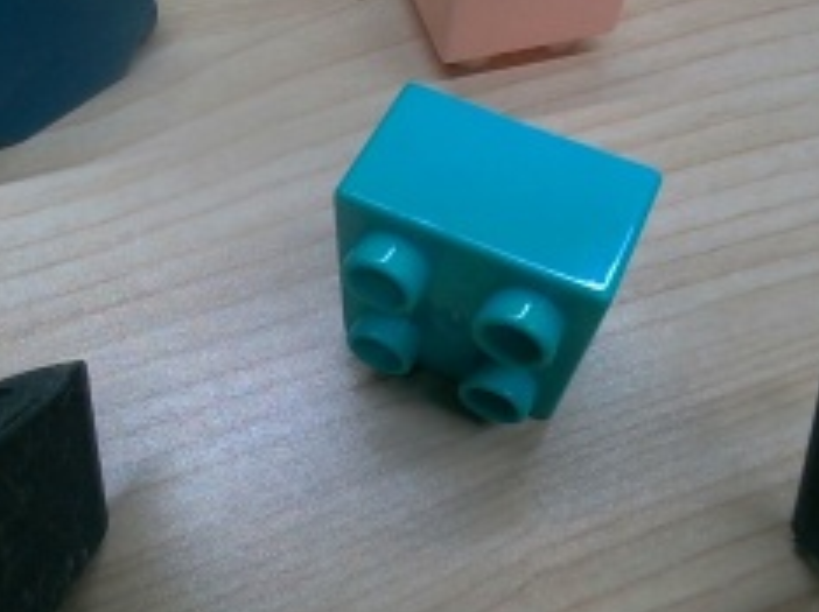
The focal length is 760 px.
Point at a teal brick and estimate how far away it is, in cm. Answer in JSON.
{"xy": [491, 239], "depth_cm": 8.0}
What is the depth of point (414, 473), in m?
0.10
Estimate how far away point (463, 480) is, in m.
0.10
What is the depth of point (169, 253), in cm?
11.8
